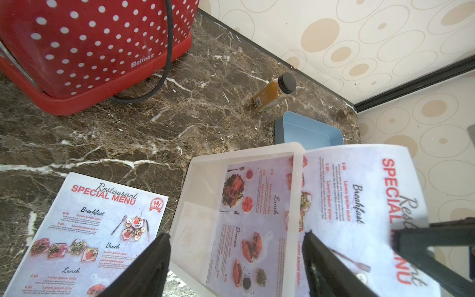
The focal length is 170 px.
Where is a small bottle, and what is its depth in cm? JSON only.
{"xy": [282, 86], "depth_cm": 35.7}
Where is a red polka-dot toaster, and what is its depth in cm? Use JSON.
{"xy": [80, 50], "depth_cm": 17.5}
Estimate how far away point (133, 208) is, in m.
0.262
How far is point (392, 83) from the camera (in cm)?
64.9
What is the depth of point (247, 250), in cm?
17.0
